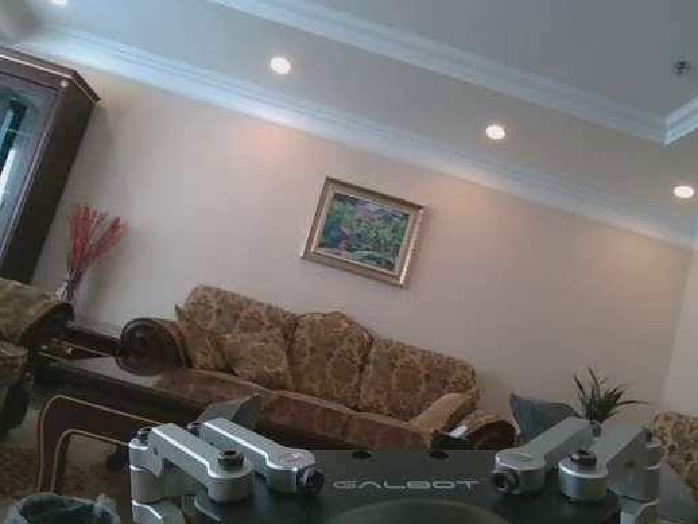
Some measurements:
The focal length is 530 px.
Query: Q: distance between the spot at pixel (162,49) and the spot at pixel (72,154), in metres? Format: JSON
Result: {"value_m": 1.00}
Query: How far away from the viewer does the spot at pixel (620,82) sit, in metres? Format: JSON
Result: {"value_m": 2.92}
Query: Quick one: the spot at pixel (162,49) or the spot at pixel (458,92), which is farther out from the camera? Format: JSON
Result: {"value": "spot at pixel (162,49)"}
